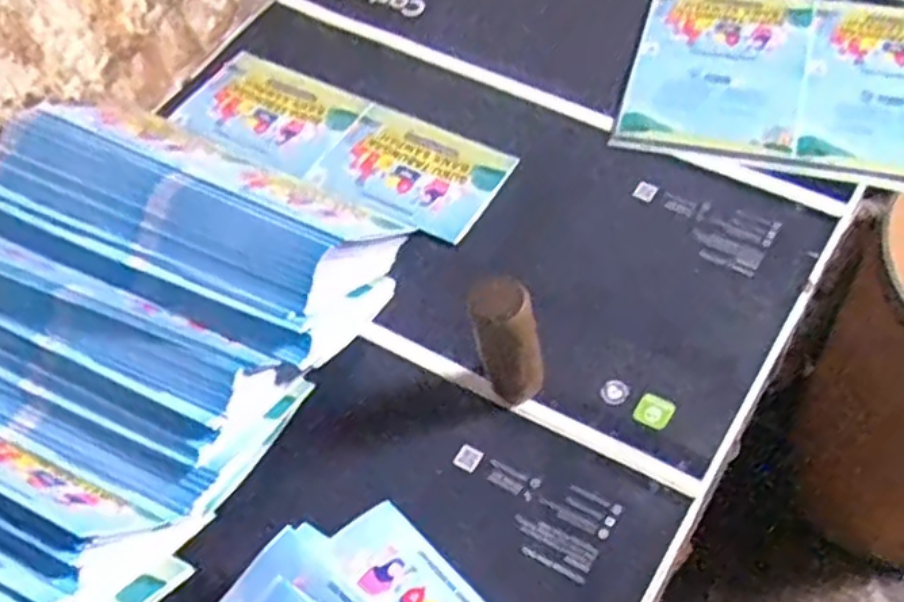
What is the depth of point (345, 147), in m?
0.719
